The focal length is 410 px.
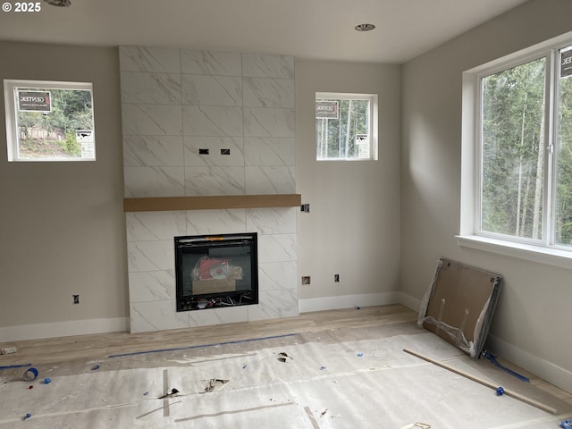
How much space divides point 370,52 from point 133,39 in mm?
2327

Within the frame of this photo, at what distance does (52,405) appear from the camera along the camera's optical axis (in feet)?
8.84

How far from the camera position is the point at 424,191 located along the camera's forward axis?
4.34 m

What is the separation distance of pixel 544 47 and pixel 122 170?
12.3 feet

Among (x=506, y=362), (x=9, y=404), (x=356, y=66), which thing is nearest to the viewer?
(x=9, y=404)

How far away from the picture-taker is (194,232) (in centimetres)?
418

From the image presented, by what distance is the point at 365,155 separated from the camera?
4.78 meters

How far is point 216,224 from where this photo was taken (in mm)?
4230

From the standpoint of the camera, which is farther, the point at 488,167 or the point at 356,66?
the point at 356,66

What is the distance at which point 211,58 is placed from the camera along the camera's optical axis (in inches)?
162

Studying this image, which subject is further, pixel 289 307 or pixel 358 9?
pixel 289 307

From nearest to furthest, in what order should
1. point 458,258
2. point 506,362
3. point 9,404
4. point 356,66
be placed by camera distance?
1. point 9,404
2. point 506,362
3. point 458,258
4. point 356,66

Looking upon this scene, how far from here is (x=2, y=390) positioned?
9.55 feet

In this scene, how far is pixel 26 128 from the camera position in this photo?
3.91 m

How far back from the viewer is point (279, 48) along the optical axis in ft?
13.3

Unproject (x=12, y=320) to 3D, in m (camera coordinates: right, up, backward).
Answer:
(-2.61, -1.01, -3.87)

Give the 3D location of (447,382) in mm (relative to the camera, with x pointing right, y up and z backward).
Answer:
(1159, -1211, -2916)

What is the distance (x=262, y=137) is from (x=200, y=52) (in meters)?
1.04

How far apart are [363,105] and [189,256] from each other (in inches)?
104

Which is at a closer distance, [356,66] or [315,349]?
[315,349]

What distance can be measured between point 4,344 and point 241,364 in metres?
2.33

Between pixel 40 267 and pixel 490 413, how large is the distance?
3.96 m

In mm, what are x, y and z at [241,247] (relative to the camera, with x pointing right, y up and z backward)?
(-472, -348, -4328)
